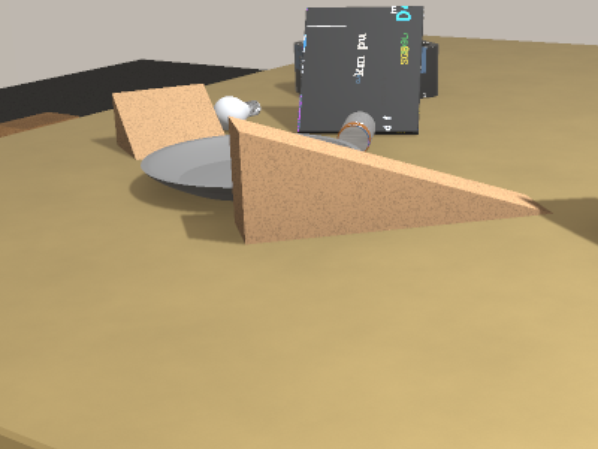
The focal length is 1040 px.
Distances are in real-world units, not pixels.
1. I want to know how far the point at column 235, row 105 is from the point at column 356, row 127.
14.5cm
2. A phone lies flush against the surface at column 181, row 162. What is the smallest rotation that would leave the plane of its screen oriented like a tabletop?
29°
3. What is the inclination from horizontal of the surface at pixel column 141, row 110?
36°
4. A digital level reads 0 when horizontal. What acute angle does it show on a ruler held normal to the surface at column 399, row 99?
34°
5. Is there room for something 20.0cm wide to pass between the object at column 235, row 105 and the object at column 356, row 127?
no
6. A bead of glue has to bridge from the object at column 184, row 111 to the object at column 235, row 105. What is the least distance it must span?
0.8cm
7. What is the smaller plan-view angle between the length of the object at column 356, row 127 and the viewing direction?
10°
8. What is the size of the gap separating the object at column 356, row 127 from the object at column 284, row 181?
13.4cm
